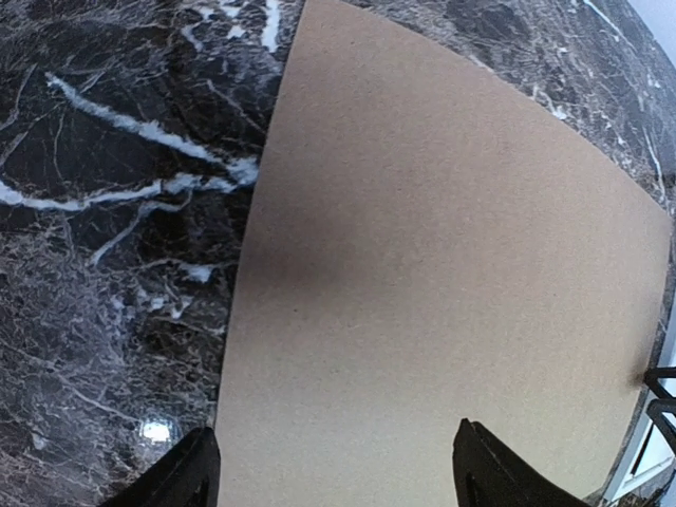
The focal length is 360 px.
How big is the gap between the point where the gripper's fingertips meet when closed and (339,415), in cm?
5.5

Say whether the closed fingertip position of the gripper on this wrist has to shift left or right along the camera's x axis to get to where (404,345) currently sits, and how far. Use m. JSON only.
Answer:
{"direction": "right", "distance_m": 0.030}

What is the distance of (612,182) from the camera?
208mm

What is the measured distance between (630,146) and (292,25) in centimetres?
28.3

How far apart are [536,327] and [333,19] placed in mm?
192

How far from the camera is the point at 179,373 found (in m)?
0.12

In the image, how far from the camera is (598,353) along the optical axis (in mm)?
216

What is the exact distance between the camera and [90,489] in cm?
11.1

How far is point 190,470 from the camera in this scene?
0.07 meters

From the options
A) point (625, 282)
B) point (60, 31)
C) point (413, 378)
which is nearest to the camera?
point (60, 31)

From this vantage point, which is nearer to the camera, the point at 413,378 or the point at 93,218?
the point at 93,218

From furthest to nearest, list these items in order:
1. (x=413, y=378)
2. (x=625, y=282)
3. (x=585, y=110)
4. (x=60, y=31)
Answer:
(x=625, y=282) > (x=585, y=110) > (x=413, y=378) > (x=60, y=31)

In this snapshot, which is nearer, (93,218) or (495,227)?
(93,218)

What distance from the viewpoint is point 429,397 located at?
0.16 metres

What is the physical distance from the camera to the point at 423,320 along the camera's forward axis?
156 millimetres

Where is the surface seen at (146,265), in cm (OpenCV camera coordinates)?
(-6.4, 0.4, 11.7)

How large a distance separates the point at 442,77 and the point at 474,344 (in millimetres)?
131

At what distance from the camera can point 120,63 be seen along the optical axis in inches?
4.20

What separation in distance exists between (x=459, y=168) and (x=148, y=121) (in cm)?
13.3

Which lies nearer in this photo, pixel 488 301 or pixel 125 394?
pixel 125 394

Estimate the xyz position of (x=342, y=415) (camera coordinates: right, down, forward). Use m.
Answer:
(0.006, 0.069, 0.146)

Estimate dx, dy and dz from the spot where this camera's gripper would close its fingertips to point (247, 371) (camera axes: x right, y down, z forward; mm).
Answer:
(-33, -10, 39)

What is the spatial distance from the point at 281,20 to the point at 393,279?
117 millimetres

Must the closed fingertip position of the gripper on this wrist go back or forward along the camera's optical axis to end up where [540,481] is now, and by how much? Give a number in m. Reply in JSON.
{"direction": "back", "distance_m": 0.036}

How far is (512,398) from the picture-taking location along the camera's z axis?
0.18 meters

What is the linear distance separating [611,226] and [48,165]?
12.87 inches

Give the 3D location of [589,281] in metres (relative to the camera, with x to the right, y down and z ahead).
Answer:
(0.177, 0.018, 0.202)
